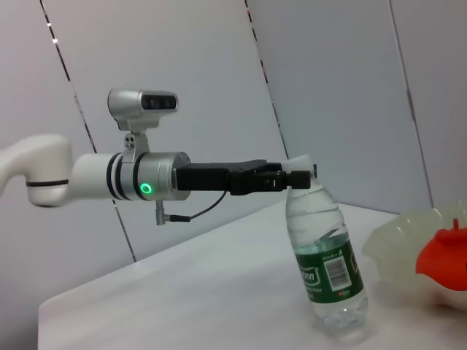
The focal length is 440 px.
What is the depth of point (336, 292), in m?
0.45
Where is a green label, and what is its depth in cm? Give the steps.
Position in the image: (331, 277)
Opposite edges: (304, 282), (357, 266)
Size in pixels = √((357 − 304)² + (282 − 266)²) = 55 px
Actual size ≈ 5.7 cm
Distance from the camera = focal length × actual size / size in pixels = 440 × 5.7 / 55 = 45.6 cm
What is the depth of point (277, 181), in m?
0.45
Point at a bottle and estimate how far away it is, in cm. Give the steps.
Position in the image: (318, 233)
Opposite edges: (294, 158), (348, 328)
Size in pixels = √((348 − 294)² + (328 − 158)²) = 178 px
Actual size ≈ 18.4 cm
Distance from the camera = focal length × actual size / size in pixels = 440 × 18.4 / 178 = 45.5 cm
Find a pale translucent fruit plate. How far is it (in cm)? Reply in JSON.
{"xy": [395, 244], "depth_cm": 57.0}
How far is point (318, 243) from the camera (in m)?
0.45
